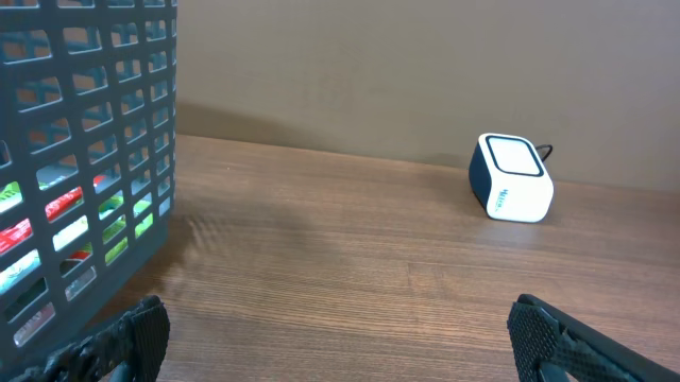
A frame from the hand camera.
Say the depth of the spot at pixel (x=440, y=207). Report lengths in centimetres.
About 49.5 centimetres from the camera.
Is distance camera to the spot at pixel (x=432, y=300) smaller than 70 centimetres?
yes
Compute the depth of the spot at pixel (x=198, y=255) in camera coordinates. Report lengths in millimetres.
Approximately 354 millimetres.
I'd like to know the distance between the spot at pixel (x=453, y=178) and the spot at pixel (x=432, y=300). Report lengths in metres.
Looks like 0.292 metres.
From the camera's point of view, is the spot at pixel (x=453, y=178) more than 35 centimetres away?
yes
